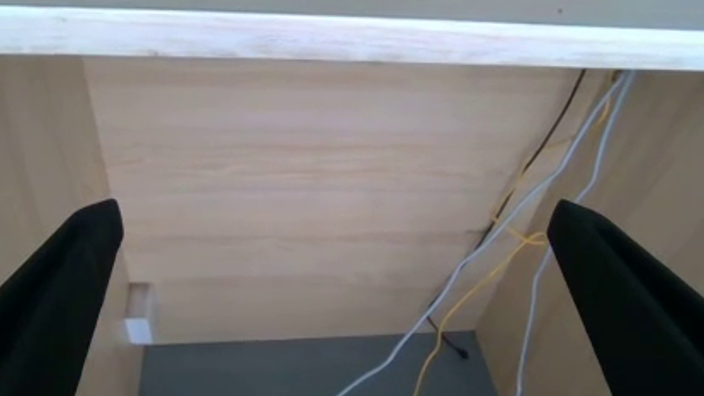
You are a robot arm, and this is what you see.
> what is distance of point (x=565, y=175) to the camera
approx. 94.5 cm
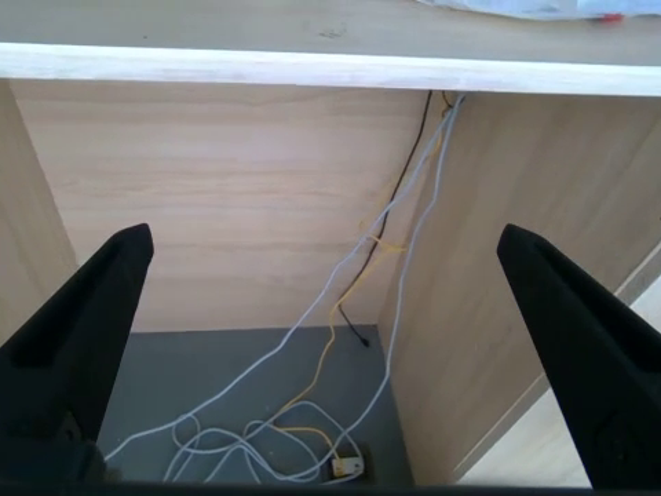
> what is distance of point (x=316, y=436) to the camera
approx. 104.2 cm
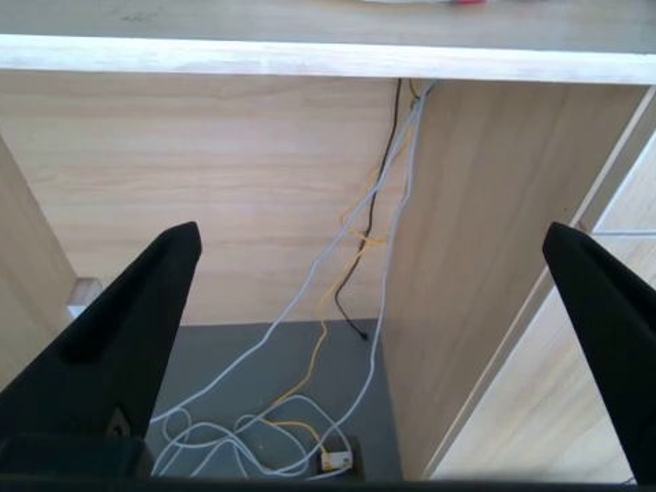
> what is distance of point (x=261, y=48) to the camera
approx. 23.3 cm
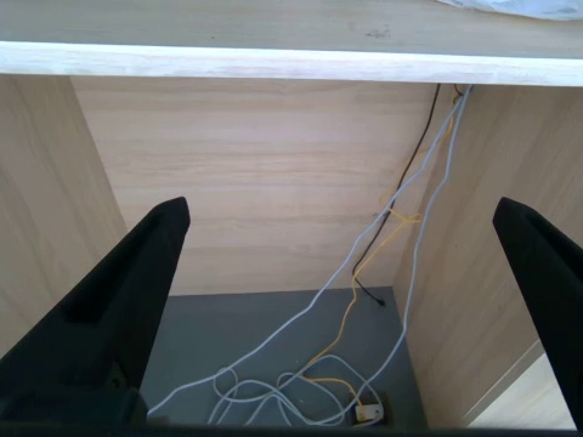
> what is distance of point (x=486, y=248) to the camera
approx. 71.6 cm
